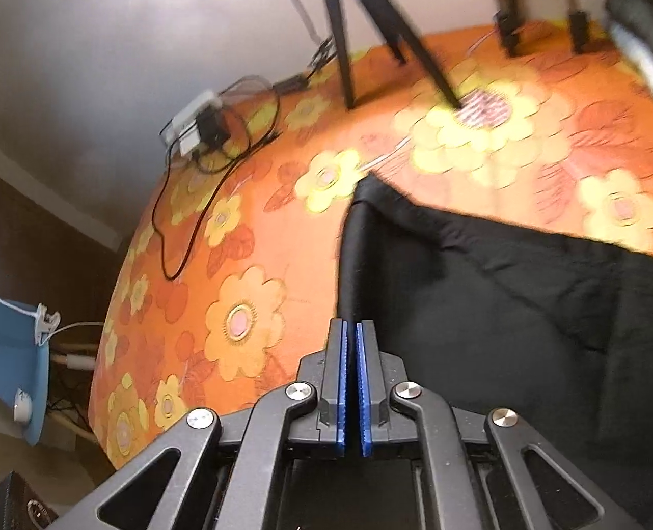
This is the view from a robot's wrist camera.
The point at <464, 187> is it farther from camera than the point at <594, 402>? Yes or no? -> Yes.
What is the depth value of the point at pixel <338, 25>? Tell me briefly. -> Close to 223 millimeters.
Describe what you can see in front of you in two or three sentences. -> My two dark gripper fingers, with blue inner edges, reach over a piece of black fabric lying on a surface covered in an orange cloth with yellow flowers. Towards the back there are black legs of some kind of stand, and on the left a white block with a black plug and a loop of black cable. Beyond the edge on the left, a blue object with a white plug and cable on it is partly visible.
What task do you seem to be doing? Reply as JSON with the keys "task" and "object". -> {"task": "handling fabric, possibly to fold or move it", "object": "black fabric"}
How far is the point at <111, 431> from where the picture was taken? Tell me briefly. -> Looks like 352 millimeters.
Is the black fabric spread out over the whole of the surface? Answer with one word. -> No
